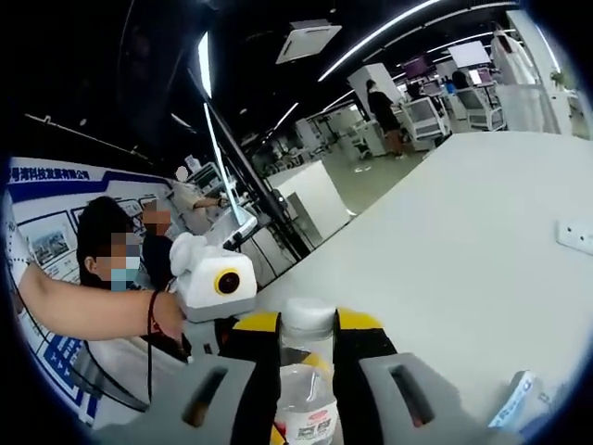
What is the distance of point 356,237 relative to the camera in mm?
413

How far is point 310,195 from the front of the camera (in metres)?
1.846

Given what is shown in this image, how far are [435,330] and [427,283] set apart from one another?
74 millimetres

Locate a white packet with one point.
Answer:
[520, 408]

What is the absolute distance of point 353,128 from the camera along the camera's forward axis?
151.31 inches

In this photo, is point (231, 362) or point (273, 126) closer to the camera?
point (231, 362)

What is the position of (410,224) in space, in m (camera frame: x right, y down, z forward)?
(0.203, -0.002, 0.344)

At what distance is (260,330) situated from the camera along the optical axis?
3.24 inches

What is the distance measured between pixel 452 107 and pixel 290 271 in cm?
487.9

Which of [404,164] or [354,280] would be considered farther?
[404,164]

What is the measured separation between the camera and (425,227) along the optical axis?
0.311 metres

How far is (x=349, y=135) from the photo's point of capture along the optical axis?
409.6 cm

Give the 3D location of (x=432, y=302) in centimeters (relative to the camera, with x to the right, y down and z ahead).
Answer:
(15.6, 9.5, 19.2)

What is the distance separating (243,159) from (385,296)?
0.437 meters

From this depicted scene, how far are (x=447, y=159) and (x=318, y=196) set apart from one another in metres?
1.443

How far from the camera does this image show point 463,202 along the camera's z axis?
0.958 feet

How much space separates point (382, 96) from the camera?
2.567 meters

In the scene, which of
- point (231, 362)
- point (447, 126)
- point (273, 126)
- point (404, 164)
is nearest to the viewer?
point (231, 362)
